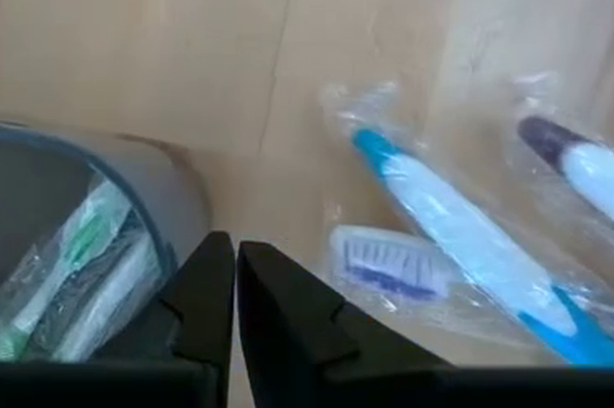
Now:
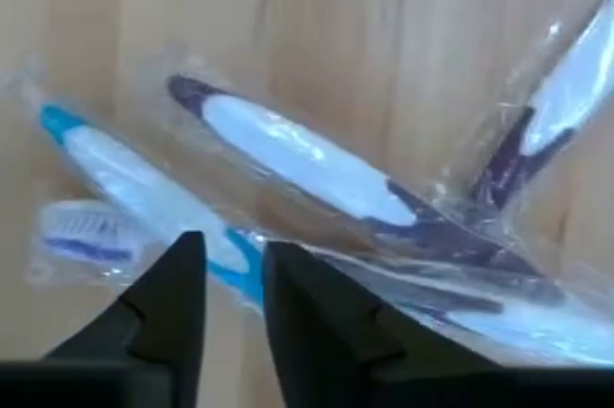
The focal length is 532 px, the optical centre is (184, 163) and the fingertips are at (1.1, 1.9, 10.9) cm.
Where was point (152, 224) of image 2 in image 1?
[464, 267]
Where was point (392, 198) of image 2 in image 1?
out of view
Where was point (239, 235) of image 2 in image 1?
[566, 294]
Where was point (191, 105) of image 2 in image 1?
[545, 151]
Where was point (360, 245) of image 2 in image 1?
out of view
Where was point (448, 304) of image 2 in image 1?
out of view
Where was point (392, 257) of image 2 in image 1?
out of view
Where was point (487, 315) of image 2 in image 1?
out of view
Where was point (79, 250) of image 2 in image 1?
[373, 281]
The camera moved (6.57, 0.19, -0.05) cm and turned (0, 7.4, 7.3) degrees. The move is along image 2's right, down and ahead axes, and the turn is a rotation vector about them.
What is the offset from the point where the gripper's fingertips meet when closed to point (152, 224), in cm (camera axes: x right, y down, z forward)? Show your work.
Match in image 1: (464, 267)
Lens distortion: small
Without the rotation = (464, 267) rotated by (0, -7.4, -7.3) degrees = (392, 231)
Parallax in x = 392 − 152 = 240 px
Pixels from centre = 392 − 184 = 208 px
Depth = (focal length × move right − pixels from centre × move ahead) ÷ parallax = (532 × 6.57 − 208 × (-0.05)) ÷ 240 = (3495.24 − (-10.4)) ÷ 240 = 3505.64 ÷ 240 = 14.6 cm
Right of the camera = (x − centre x) × depth ÷ focal length = (152 − 184) × 14.6 ÷ 532 = -0.9 cm
Down from the camera = (y − centre y) × depth ÷ focal length = (224 − 163) × 14.6 ÷ 532 = 1.7 cm
From the fingertips = (right, down, depth) − fingertips = (-0.9, 1.7, 14.6) − (1.1, 1.9, 10.9) = (-2.0, -0.2, 3.7) cm
Would closing now pinch that exact spot? no
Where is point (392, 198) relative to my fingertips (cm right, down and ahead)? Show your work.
Match in image 1: out of view, so can't triangulate
Estimated depth ≈ 13.7 cm
Right of the camera = (x − centre x) × depth ÷ focal length = (392 − 184) × 13.7 ÷ 532 = 5.4 cm
Down from the camera = (y − centre y) × depth ÷ focal length = (198 − 163) × 13.7 ÷ 532 = 0.9 cm
From the fingertips = (right, down, depth) − fingertips = (5.4, 0.9, 13.7) − (1.1, 1.9, 10.9) = (4.3, -1.0, 2.8) cm
Would closing now pinch that exact spot? no
